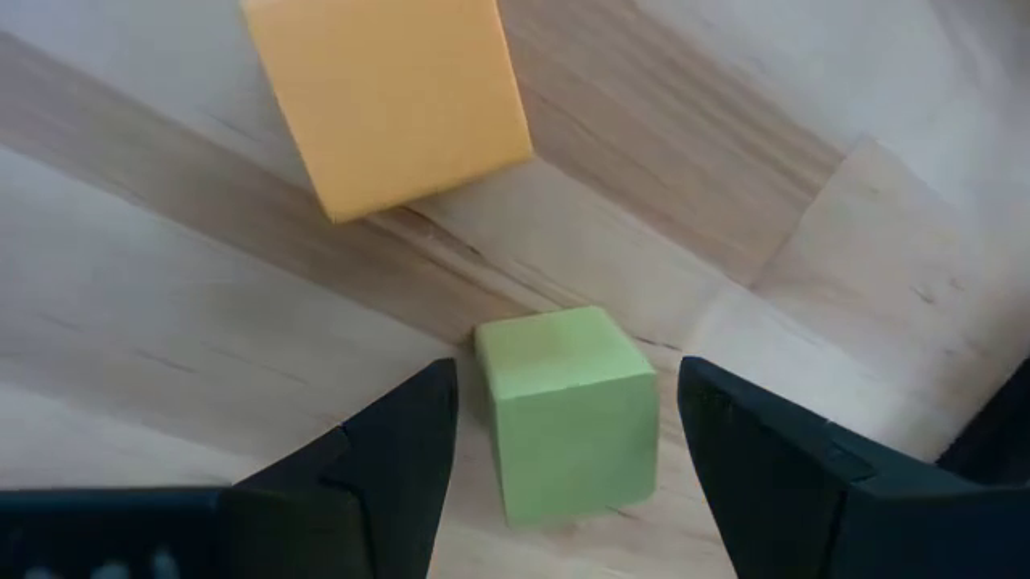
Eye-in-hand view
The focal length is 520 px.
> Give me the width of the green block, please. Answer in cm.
3.0
